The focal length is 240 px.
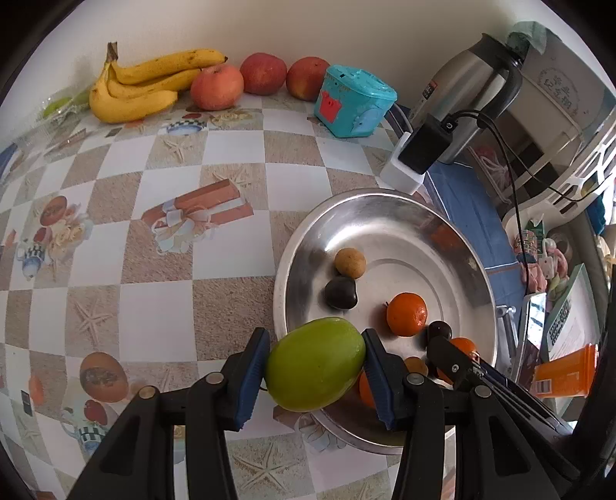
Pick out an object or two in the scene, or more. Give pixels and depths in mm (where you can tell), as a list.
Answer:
- steel bowl (385, 204): 214 mm
- green mango (314, 365): 85 mm
- steel kettle (462, 89)
- teal plastic box (354, 102): 224 mm
- orange container (566, 371)
- black charger (416, 154): 228 mm

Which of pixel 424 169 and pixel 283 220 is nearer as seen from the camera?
pixel 283 220

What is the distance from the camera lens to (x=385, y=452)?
0.123 meters

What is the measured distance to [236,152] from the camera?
0.727 feet

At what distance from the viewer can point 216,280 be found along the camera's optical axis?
17.1 centimetres

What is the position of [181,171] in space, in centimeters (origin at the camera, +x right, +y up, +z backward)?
(-13.1, 10.0, -19.7)

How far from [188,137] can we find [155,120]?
78 millimetres

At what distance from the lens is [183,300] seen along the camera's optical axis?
15.8 centimetres

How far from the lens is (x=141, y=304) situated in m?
0.146

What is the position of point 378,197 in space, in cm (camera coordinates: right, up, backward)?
(6.2, 6.8, -20.7)

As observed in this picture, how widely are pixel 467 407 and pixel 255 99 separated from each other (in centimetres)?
39.5

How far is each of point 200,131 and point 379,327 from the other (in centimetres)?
28.6

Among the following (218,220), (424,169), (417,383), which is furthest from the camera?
(424,169)

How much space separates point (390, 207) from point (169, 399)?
227mm

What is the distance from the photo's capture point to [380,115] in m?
0.258

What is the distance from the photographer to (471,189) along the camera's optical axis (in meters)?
0.343

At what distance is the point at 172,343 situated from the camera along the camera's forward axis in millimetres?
145

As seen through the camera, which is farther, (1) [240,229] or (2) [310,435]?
(1) [240,229]
